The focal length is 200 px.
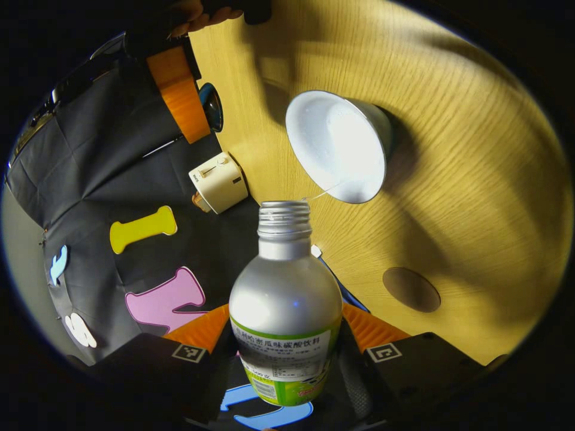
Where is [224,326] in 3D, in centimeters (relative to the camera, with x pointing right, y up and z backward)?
(-3.6, -7.2, -8.8)

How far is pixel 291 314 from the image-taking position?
0.070 m

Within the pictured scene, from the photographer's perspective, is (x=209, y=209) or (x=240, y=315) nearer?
(x=240, y=315)

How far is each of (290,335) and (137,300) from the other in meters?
0.555

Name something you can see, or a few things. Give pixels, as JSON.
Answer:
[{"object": "water bottle", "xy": [286, 299]}, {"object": "wooden table", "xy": [472, 197]}, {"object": "teacup", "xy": [339, 146]}, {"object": "coaster", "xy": [411, 289]}]

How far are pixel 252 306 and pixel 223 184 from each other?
558 millimetres

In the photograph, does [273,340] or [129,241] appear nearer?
[273,340]

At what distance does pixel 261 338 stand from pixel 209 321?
44 mm

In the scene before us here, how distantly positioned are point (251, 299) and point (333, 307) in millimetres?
39

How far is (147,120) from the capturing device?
549 millimetres

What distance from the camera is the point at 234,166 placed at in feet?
1.890

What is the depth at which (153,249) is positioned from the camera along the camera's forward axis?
1.701ft

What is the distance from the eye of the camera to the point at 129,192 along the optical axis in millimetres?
570

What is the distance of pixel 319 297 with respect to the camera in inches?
3.05

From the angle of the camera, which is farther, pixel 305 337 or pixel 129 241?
pixel 129 241

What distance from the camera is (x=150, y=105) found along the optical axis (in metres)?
0.536

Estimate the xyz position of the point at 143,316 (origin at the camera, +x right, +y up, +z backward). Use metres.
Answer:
(-0.389, -0.307, -0.336)

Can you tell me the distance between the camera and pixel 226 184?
58.4cm
